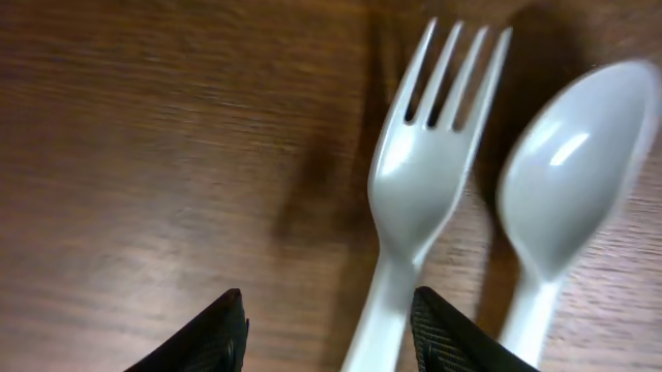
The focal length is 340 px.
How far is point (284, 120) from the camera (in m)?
0.09
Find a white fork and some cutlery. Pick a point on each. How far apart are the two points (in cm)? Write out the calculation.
White fork: pixel (424, 154), depth ≈ 8.8 cm
Cutlery: pixel (577, 154), depth ≈ 8.7 cm
Offset in the image plane ≈ 4.0 cm
Depth offset = 8.8 - 8.7 = 0.1 cm
Straight-line distance = √(offset in the image plane² + depth offset²) = √(4.0² + 0.1²) = 4.0 cm
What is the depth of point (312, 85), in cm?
8.9
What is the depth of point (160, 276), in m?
0.12
